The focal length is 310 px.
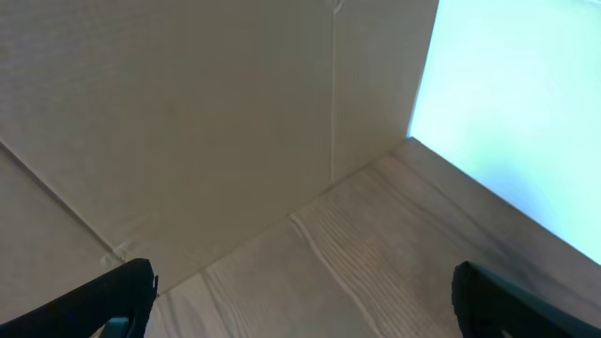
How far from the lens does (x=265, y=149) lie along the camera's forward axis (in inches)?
18.53

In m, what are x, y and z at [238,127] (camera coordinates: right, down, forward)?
(-0.087, -0.057, 0.412)

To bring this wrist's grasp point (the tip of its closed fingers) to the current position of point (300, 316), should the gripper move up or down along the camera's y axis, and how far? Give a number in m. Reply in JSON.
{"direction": "down", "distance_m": 0.204}

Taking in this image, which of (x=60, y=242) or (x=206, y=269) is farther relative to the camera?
(x=206, y=269)

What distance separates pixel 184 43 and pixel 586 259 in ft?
2.220

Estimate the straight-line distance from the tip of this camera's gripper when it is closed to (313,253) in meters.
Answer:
0.481

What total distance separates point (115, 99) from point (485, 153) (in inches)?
23.74

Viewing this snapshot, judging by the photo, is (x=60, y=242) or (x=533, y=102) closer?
(x=60, y=242)

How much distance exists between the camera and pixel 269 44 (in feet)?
1.196

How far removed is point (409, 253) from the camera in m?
0.541

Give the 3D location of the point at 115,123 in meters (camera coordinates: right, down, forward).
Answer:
(-0.195, -0.048, 0.315)

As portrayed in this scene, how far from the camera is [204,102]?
36.1cm

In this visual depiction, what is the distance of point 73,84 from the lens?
27.2 cm

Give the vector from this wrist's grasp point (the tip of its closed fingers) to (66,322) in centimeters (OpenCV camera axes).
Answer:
(-4.8, -0.2, -3.3)

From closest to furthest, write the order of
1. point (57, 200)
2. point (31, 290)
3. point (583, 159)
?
point (57, 200) < point (31, 290) < point (583, 159)

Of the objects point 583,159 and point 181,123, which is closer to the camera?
point 181,123

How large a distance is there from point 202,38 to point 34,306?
0.403 metres

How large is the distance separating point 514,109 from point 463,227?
222 millimetres

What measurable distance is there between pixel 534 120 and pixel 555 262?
0.239 metres

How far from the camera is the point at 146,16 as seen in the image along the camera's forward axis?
0.274 meters

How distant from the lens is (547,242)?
1.718 ft

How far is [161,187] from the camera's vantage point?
15.68 inches

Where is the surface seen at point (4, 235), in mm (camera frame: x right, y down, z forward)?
(-312, 69, 316)

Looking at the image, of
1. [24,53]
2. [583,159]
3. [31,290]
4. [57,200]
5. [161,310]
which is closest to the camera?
[24,53]

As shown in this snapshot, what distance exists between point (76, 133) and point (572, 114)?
2.019 feet

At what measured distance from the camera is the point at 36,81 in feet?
0.838

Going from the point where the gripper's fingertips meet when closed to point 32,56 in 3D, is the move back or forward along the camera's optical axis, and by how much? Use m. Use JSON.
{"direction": "forward", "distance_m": 0.150}
